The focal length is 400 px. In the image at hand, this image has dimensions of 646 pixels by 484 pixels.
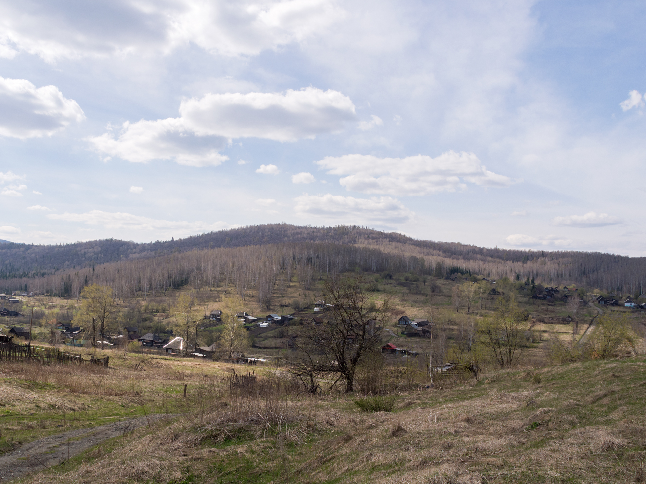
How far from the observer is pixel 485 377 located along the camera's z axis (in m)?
24.7

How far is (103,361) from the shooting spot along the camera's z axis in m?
36.2

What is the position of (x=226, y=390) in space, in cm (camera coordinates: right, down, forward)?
(-392, 603, 1589)

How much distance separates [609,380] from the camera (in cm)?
1489

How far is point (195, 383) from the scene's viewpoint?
31.4 metres

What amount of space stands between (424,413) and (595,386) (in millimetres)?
6237

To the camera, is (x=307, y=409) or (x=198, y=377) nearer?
(x=307, y=409)

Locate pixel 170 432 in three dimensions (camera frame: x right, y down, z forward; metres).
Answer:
(-4.15, 5.19, 10.55)

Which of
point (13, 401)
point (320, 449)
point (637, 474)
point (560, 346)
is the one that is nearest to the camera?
point (637, 474)

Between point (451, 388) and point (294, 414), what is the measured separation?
12.4 meters

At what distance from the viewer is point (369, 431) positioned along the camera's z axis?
33.9 ft

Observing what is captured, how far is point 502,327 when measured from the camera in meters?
44.8

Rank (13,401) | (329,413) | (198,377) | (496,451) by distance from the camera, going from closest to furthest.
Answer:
(496,451)
(329,413)
(13,401)
(198,377)

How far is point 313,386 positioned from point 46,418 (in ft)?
41.1

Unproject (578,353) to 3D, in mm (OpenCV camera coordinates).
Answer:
(23385, 10419, 39539)

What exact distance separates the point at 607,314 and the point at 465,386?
2859 cm

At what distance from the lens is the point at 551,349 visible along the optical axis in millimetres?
50701

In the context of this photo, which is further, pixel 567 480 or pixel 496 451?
pixel 496 451

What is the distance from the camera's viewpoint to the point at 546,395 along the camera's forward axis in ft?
45.3

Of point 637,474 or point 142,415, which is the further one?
point 142,415

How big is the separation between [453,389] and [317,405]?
8.87 m

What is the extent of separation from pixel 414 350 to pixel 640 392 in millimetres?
65658

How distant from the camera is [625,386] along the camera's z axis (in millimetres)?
12998
